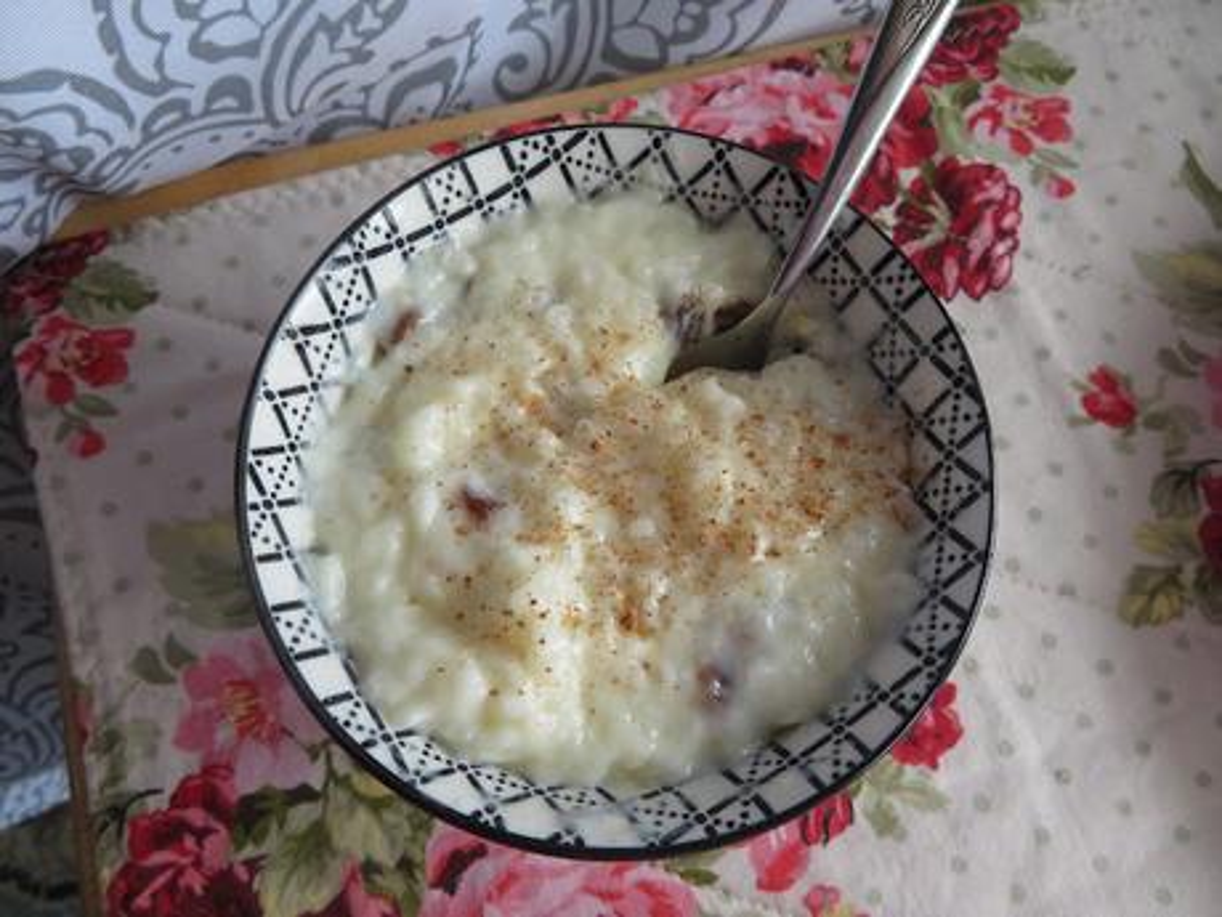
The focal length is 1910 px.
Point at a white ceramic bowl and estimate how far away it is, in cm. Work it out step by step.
Location: (864, 312)
Edge pixels: (264, 360), (970, 620)
Size in pixels = sqrt((970 - 264)**2 + (620 - 360)**2) = 752 px
Real size ~ 12.3 cm
Distance = focal length * real size / size in pixels = 1910 * 12.3 / 752 = 31.2 cm
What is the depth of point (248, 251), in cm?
36.7
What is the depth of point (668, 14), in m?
0.392
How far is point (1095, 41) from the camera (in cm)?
41.2
